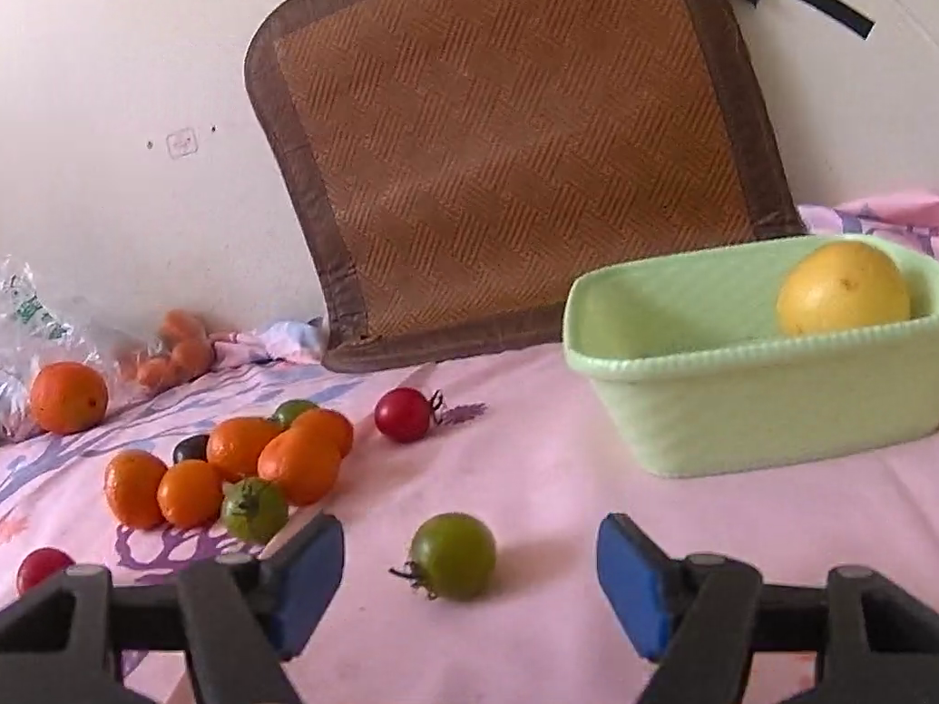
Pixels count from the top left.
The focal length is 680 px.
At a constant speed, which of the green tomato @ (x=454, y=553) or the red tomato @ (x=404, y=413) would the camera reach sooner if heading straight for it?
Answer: The green tomato
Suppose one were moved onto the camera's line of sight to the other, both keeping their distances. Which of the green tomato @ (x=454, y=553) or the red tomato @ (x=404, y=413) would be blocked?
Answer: The red tomato
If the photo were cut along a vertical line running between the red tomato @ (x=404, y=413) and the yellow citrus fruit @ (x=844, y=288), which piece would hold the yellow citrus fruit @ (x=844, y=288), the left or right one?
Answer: Right
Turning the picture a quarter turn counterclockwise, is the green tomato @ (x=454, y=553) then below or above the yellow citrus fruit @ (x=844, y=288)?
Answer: Below
